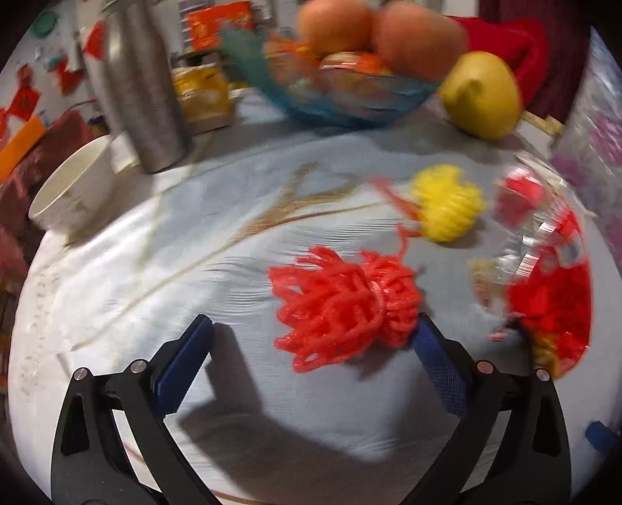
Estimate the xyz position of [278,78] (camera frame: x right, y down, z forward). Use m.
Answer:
(-0.031, -0.160, 0.182)

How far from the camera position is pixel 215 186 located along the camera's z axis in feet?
0.578

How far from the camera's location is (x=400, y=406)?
0.087 m

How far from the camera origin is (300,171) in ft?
0.600

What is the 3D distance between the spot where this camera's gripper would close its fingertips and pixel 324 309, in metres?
0.050

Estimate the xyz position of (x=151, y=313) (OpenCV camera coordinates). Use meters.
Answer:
(-0.094, 0.038, 0.114)

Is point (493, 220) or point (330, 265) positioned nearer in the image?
point (330, 265)

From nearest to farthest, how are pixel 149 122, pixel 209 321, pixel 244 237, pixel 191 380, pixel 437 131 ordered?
pixel 191 380
pixel 209 321
pixel 244 237
pixel 149 122
pixel 437 131

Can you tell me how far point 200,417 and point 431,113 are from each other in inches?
16.31

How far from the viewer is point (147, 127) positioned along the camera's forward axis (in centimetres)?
16.8

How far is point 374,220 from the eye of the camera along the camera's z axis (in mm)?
152

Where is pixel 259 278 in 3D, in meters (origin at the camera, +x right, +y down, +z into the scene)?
(-0.029, 0.016, 0.128)

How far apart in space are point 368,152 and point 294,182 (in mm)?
78

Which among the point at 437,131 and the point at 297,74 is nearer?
the point at 297,74

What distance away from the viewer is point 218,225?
0.152m

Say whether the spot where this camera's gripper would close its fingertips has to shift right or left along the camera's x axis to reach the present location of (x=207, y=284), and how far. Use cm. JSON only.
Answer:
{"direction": "left", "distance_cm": 5.9}

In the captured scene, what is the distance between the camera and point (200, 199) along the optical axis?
0.551 ft

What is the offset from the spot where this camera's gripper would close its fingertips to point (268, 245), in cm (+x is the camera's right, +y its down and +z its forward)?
(-2.5, -3.7, 1.1)

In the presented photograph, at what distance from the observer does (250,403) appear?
0.090 m

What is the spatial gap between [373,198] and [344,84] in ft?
0.364

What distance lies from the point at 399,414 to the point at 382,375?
22mm

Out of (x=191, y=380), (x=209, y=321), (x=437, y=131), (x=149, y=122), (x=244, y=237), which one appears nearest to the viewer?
(x=191, y=380)

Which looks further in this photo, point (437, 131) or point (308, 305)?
point (437, 131)

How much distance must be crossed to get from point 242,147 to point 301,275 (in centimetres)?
18.0

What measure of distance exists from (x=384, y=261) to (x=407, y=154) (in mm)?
148

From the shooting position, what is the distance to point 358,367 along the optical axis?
10.0cm

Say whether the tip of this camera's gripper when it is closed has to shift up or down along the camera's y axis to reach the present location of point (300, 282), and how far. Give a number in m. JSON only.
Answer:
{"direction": "up", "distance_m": 0.022}
